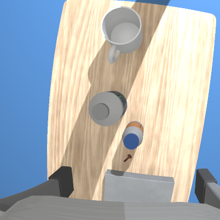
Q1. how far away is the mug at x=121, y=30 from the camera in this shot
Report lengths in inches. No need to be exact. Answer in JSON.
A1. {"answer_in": 20}

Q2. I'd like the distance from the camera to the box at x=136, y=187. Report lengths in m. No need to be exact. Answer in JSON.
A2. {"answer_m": 0.50}

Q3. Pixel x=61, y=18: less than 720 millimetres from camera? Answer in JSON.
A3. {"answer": true}

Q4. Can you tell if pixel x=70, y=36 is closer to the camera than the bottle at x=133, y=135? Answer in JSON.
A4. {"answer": false}

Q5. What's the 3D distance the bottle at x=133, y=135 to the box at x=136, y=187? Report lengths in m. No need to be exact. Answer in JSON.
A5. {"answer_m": 0.18}

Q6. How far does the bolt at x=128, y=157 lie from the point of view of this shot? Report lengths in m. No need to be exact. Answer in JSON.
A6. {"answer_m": 0.52}

